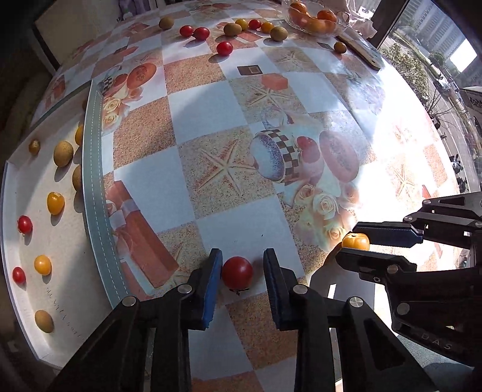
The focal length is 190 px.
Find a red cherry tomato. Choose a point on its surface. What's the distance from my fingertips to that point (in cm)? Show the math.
Where the fingertips would meet: at (242, 254), depth ≈ 13.1 cm
Red cherry tomato: at (237, 272), depth ≈ 10.8 cm
Ahead = object depth − fingertip depth = 10.8 − 13.1 = -2.3 cm
Right of the fingertips ≈ -0.3 cm
Down from the fingertips ≈ 0.6 cm
Distance = √(ahead² + right² + down²) = √((-2.3)² + (-0.3)² + 0.6²) = 2.4 cm
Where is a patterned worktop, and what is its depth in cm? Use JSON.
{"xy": [210, 99], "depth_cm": 15.3}
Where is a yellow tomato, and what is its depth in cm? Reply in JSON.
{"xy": [355, 241], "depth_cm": 11.3}
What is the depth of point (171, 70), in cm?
16.2
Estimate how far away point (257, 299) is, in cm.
12.1
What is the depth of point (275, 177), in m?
0.141
